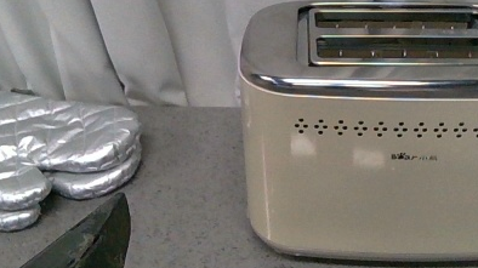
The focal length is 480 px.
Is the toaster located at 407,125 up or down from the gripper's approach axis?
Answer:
Move the gripper down.
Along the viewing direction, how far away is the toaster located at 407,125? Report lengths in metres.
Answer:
The depth is 0.33 metres.
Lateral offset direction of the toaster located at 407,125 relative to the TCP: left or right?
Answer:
Right, that's it.
